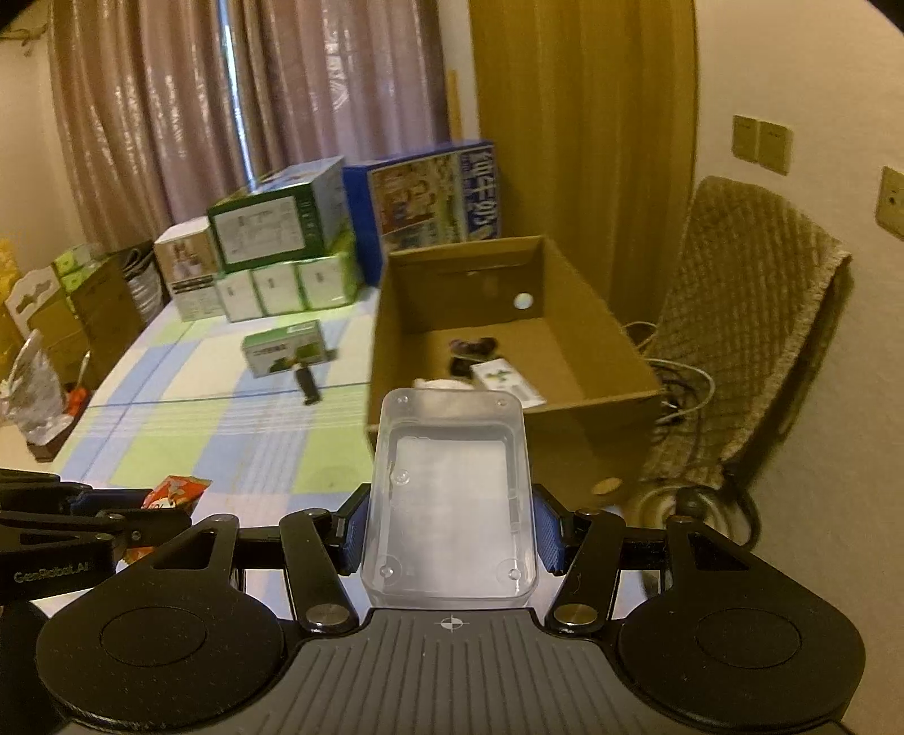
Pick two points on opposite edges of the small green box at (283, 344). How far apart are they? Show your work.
True size ≈ 6.1 cm
Edge pixels: (279, 327), (289, 369)
Size in the image = √((289 - 279)² + (369 - 327)²) = 43 px
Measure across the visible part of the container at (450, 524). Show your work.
True size ≈ 4.9 cm
Edge pixels: (370, 497), (531, 502)
Size in the image = √((531 - 370)² + (502 - 497)²) = 161 px
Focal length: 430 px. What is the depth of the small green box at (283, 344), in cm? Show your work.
Distance = focal length × true size / size in the image = 430 × 6.1 / 43 = 61.0 cm
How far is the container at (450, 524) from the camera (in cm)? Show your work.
Distance = focal length × true size / size in the image = 430 × 4.9 / 161 = 13.1 cm
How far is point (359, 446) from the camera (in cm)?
45.8
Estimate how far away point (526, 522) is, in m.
0.12
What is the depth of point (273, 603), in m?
0.31
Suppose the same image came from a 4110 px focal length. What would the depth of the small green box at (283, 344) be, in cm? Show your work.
Distance = focal length × true size / size in the image = 4110 × 6.1 / 43 = 583.0 cm
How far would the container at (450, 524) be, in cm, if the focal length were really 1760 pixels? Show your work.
Distance = focal length × true size / size in the image = 1760 × 4.9 / 161 = 53.6 cm
